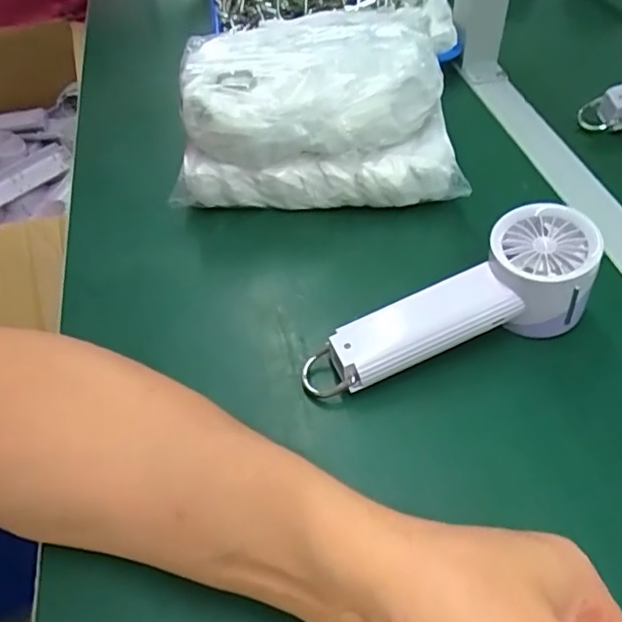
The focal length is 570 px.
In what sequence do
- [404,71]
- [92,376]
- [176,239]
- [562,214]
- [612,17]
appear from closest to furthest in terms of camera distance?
1. [92,376]
2. [562,214]
3. [404,71]
4. [176,239]
5. [612,17]

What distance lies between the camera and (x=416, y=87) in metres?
0.420

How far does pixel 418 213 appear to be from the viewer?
0.458 m

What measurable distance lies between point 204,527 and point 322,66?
1.108ft

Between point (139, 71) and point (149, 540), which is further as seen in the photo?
point (139, 71)

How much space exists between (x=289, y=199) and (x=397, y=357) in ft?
0.592

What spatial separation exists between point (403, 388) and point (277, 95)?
22.8 cm

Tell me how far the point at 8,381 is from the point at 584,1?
158.3cm

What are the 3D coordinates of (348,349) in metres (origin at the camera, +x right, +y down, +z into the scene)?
(0.023, 0.023, 0.345)

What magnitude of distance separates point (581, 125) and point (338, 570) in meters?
0.478

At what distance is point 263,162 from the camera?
44.1 cm

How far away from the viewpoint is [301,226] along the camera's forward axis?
1.535ft

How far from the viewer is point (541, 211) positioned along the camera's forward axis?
35.5 cm

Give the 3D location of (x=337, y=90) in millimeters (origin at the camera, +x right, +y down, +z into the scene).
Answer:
(19, -160, 413)

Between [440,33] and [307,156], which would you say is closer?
[307,156]

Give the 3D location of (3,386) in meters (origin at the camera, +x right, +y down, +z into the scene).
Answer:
(-0.147, 0.036, 0.276)

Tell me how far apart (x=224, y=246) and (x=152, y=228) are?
0.191 feet

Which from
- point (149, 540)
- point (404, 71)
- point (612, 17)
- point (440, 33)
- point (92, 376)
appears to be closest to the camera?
point (149, 540)

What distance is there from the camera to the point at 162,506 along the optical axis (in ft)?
0.834

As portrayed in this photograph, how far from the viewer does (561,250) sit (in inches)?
13.44

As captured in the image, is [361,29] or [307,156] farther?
[361,29]

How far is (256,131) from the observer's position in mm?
416

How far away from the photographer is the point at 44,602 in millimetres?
289
